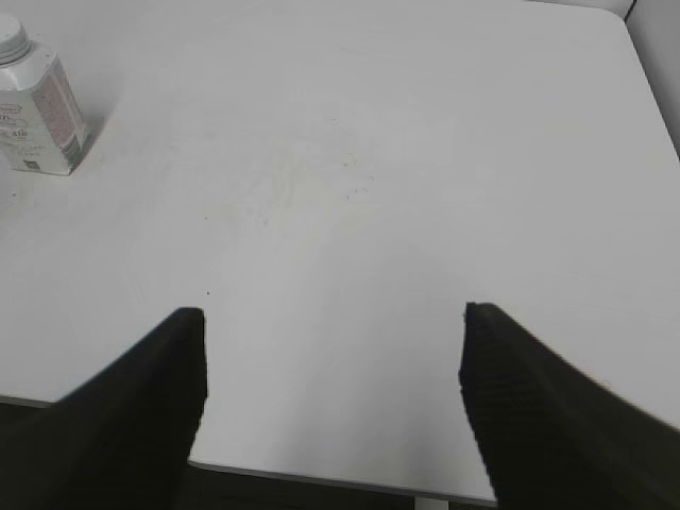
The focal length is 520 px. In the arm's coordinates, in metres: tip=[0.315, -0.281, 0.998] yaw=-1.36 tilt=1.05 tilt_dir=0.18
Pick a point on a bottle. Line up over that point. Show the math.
Bottle: pixel (37, 112)
Going straight down, the gripper lands at: (310, 509)
Error right in the picture ≈ -0.200 m
Error up in the picture ≈ 0.244 m
Picture right, in the arm's axes = (cos(yaw), sin(yaw)) = (cos(-1.36), sin(-1.36)) = (0.209, -0.978)
Picture up, in the arm's axes = (-sin(yaw), cos(yaw)) = (0.978, 0.209)
Move = error right · picture right + error up · picture up = -0.200 · (0.209, -0.978) + 0.244 · (0.978, 0.209) = (0.197, 0.247) m
New position = tip + move = (0.315, -0.281) + (0.197, 0.247) = (0.512, -0.034) m
Length of the move = √(0.197² + 0.247²) = 0.316 m
Lined up already (within 0.02 m)? 0.316 ≥ 0.02, so no
